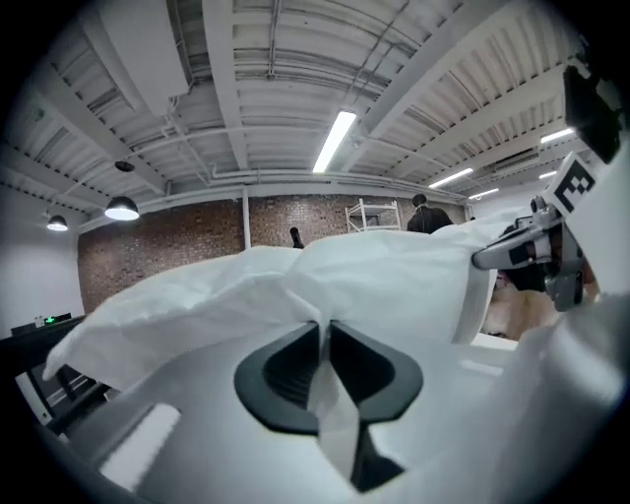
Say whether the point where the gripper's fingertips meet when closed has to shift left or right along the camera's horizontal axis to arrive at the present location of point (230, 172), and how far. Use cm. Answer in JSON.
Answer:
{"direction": "left", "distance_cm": 152.0}

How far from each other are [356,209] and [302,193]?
3.858 feet

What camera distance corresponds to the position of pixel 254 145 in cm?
208.6

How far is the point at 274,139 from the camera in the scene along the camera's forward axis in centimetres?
205.0

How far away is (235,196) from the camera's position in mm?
2656

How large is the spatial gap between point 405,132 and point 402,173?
1208mm

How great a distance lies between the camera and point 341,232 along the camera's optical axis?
3.250m

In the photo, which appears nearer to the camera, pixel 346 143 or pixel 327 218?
pixel 346 143

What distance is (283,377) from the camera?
2.16 inches

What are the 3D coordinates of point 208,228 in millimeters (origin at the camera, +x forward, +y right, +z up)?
(2505, -2148, 377)

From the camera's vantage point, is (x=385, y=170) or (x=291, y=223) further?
(x=385, y=170)

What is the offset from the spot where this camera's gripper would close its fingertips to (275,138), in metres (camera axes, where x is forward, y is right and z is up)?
(1.923, -0.709, 1.825)

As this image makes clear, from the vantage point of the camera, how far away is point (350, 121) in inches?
49.80

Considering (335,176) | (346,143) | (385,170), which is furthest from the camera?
(385,170)

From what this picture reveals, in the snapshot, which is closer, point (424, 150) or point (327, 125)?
point (327, 125)

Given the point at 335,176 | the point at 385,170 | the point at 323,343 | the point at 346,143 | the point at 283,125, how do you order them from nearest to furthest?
the point at 323,343 < the point at 283,125 < the point at 346,143 < the point at 335,176 < the point at 385,170

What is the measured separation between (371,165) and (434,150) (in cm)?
144.2

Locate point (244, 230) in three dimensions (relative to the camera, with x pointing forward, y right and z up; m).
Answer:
(2.580, -1.368, 0.322)

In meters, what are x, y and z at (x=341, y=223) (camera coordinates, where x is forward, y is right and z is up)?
(3.267, 0.497, 0.541)

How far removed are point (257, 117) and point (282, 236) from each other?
205.0 cm

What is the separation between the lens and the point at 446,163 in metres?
2.892

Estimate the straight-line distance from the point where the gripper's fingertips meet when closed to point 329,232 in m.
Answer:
3.095

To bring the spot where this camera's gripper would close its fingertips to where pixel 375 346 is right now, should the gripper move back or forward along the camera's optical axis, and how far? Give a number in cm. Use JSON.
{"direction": "back", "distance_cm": 5.4}

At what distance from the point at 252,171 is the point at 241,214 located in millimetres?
862

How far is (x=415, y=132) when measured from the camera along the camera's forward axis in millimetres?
2018

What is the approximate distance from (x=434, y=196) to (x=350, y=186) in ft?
11.039

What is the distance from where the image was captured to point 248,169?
2350 millimetres
